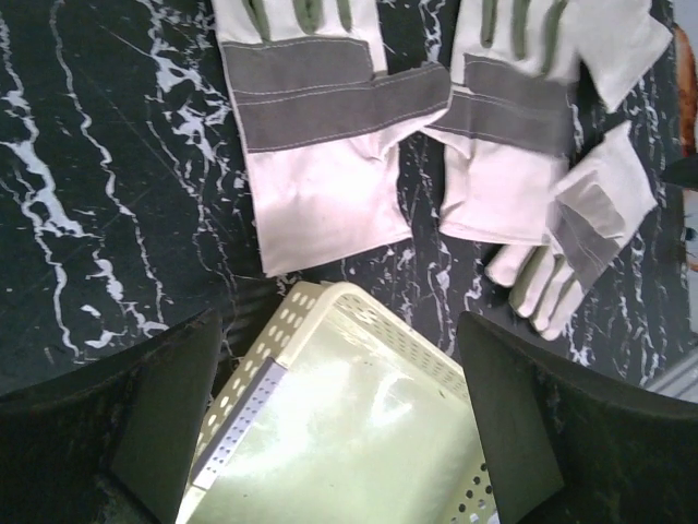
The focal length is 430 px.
1. moving the gripper 40 millimeters forward: do the fingertips end up short of the basket at (340, 423)? Answer in JSON.
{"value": true}
2. For the basket at (340, 423) to reach the grey strip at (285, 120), which vertical direction in the image does it need to move? Answer in JSON.
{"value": "up"}
3. To reach the glove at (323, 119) in this image, which way should the basket at (340, 423) go vertically? Answer in JSON.
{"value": "up"}
4. As seen in the picture, which way should the gripper move horizontally to make room between itself and the glove? Answer in JSON.
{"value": "right"}
5. I need the grey strip lined up with the gripper without moving the gripper. Should I move it left or right, as it appears in the image? Answer in JSON.
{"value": "right"}
